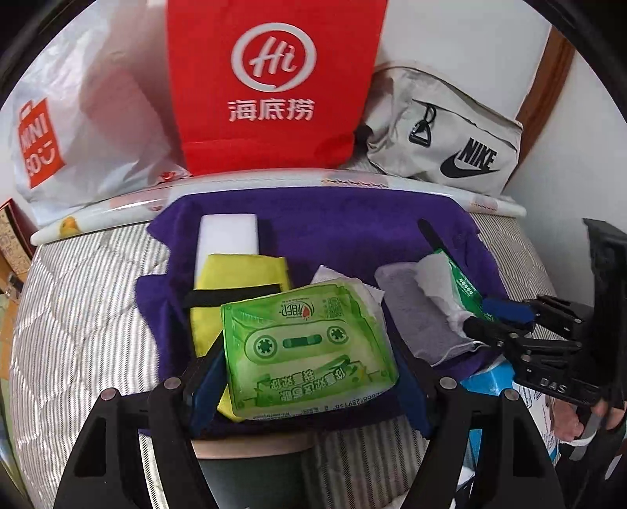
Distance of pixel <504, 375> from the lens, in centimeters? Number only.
13.0

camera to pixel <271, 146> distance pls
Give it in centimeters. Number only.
26.6

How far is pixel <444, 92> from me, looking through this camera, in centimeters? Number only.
22.4

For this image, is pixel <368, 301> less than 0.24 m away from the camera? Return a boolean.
True

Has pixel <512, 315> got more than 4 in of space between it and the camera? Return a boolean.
True

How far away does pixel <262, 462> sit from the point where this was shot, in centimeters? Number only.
9.1

